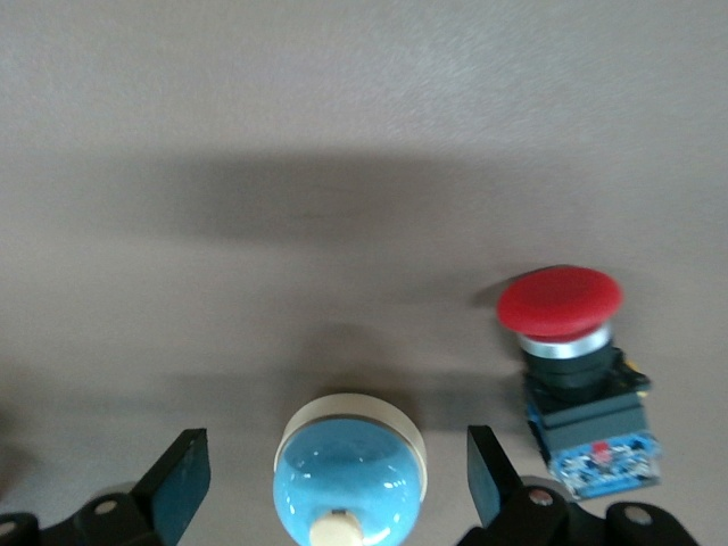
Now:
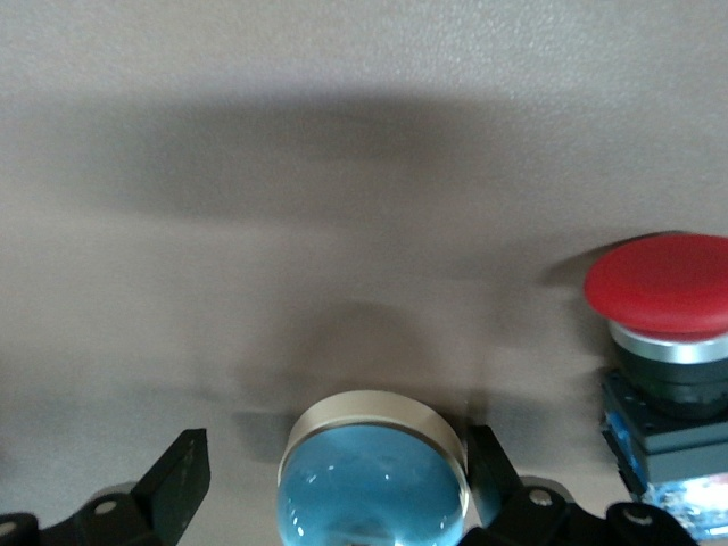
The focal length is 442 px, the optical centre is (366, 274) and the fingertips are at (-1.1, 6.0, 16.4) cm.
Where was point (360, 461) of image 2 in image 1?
[340, 446]
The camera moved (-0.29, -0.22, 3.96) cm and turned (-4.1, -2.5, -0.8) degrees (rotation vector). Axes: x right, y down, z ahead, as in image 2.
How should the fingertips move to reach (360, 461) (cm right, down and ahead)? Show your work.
Match in image 1: (340, 446)
Lens distortion: small
Without the rotation = (340, 446) rotated by (4.1, 2.5, 0.8) degrees = (358, 410)
Shift in y = 410 − 461 = -51 px
Pixels from centre = 410 − 274 = 136 px
Depth = (focal length × move down − pixels from centre × move ahead) / shift = (442 × (-0.22) − 136 × 3.96) / (-51) = (-97.24 − 538.56) / (-51) = -635.8 / (-51) = 12.5 cm
Right of the camera = (x − centre x) × depth / focal length = (360 − 366) × 12.5 / 442 = -0.2 cm
Down from the camera = (y − centre y) × depth / focal length = (461 − 274) × 12.5 / 442 = 5.3 cm
From the fingertips = (right, down, depth) − fingertips = (-0.2, 5.3, 12.5) − (-1.1, 6.0, 16.4) = (0.9, -0.7, -3.9) cm
If I closed now, would that point be between the fingertips? maybe
